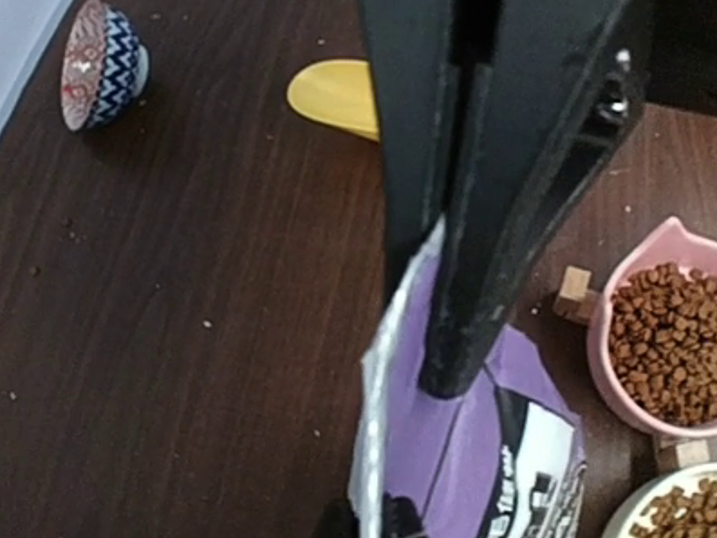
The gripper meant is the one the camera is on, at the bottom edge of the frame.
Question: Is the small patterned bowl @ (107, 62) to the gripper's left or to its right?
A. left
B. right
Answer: A

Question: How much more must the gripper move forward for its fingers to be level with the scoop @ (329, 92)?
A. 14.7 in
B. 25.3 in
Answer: A

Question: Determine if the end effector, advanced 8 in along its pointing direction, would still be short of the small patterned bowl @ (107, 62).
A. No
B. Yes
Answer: B

